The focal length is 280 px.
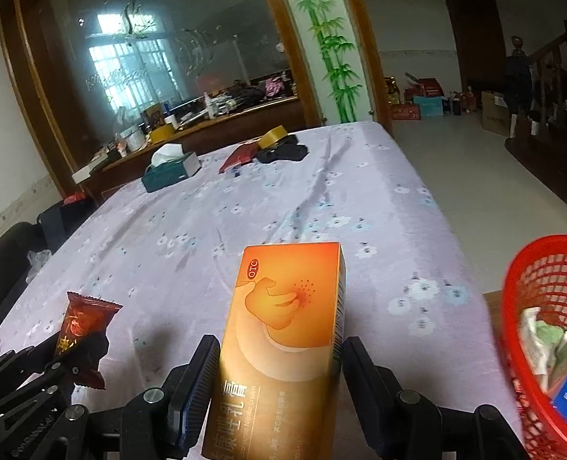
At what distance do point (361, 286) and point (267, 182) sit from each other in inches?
12.44

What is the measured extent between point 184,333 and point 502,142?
3393 millimetres

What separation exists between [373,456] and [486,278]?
4.342 ft

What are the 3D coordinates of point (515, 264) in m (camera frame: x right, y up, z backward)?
(0.183, -0.020, -0.164)

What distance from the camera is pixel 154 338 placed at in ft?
0.81

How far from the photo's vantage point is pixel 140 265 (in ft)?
1.26

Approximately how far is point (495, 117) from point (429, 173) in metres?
1.62

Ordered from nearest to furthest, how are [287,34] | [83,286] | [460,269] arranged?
[460,269], [83,286], [287,34]

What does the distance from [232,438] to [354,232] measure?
0.25 m

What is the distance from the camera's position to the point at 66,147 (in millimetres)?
1138

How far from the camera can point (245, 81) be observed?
99.3cm

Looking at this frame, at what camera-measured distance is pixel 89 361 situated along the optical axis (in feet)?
0.45

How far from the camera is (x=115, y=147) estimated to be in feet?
3.69

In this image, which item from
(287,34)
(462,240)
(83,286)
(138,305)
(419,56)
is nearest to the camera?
(138,305)

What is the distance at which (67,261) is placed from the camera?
1.715ft

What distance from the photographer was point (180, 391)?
0.243 ft

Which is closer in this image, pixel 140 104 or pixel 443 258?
pixel 443 258

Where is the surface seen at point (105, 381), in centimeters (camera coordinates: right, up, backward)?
(-18.0, -14.6, -21.0)

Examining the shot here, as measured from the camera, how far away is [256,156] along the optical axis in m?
0.65

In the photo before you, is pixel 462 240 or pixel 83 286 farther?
pixel 462 240

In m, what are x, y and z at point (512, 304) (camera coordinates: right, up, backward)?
(0.156, -0.043, -0.139)

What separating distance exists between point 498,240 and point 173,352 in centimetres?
163.7

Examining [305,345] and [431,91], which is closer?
[305,345]
